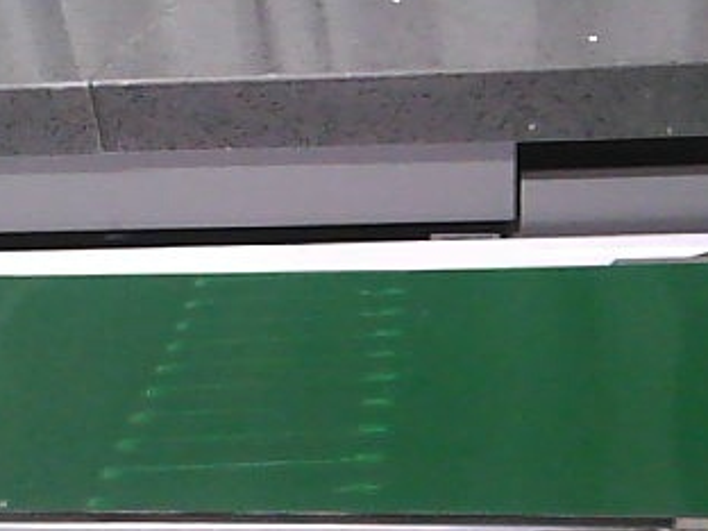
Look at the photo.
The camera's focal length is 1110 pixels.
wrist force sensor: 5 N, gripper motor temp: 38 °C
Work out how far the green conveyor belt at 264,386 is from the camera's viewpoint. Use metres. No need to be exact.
0.36
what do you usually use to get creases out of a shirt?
An iron
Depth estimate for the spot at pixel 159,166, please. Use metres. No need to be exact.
0.62
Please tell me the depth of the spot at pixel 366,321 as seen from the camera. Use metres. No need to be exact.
0.39
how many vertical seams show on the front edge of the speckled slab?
There is one seam, on the left.
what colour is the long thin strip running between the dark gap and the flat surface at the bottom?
The strip is white.
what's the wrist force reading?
The wrist force sensor reads 5 N.
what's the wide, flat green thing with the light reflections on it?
A conveyor belt
